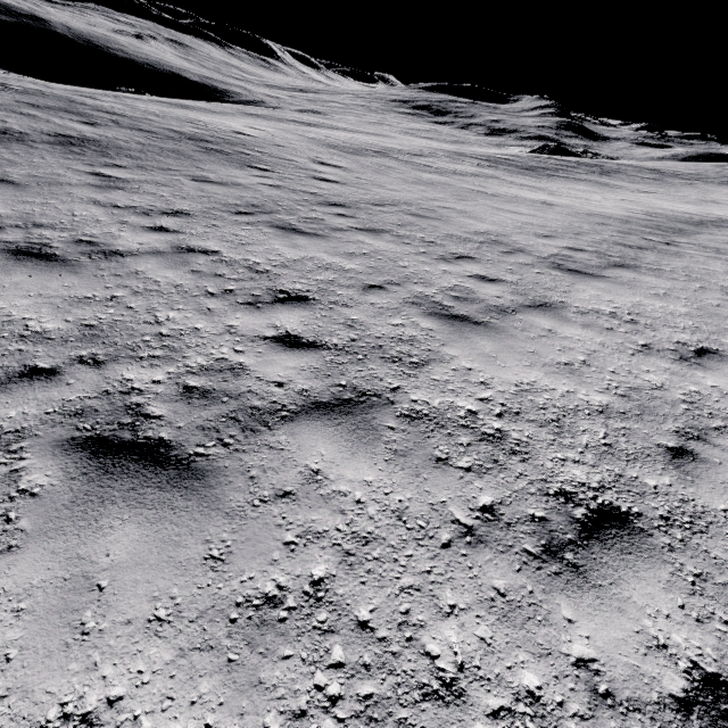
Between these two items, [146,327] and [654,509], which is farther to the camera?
[146,327]

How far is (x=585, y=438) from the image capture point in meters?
3.39

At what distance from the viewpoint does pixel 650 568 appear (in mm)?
2443

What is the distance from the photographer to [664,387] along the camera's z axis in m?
4.27

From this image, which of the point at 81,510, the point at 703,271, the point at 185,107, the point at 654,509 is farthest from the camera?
the point at 185,107

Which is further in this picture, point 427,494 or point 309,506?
point 427,494

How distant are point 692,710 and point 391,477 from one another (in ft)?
6.44

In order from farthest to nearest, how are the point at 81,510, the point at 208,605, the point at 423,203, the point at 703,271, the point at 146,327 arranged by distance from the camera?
the point at 423,203, the point at 703,271, the point at 146,327, the point at 81,510, the point at 208,605

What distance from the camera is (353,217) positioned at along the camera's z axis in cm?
885

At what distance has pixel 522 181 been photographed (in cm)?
1995

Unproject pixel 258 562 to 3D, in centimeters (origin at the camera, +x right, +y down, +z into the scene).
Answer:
(-64, 120, 220)

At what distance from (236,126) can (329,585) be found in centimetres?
2213

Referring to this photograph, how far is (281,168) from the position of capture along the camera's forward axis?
12641 mm

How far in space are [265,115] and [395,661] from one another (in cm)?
6970

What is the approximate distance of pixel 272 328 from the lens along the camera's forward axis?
434 centimetres

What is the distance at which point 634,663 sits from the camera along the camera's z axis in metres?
2.00

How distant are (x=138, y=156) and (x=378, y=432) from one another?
11975 millimetres

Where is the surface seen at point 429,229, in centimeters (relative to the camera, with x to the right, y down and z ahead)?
(160, -329, 888)

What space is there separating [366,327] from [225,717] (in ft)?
12.2

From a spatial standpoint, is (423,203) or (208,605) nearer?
(208,605)

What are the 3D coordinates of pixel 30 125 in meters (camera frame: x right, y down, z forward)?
(-10.13, -7.23, 11.05)

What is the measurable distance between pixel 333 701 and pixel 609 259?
33.0 ft

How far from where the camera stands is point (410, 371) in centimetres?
400
